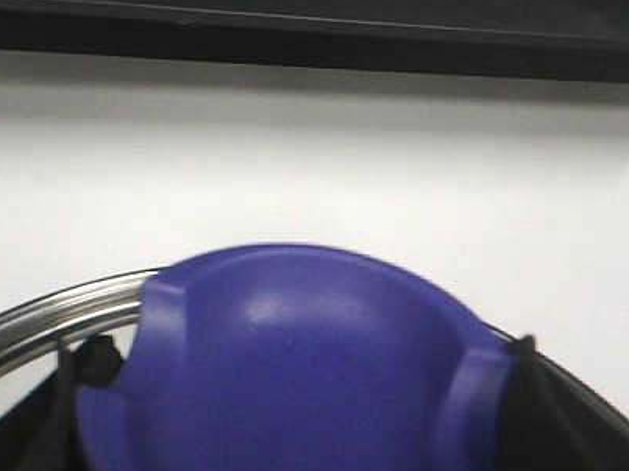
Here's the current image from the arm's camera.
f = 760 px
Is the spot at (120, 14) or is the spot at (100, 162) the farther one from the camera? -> the spot at (100, 162)
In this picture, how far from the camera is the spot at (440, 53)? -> 34.8 centimetres
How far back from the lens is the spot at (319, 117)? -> 41.5 centimetres
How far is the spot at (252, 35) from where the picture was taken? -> 31.6 centimetres
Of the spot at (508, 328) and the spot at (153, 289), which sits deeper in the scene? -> the spot at (508, 328)
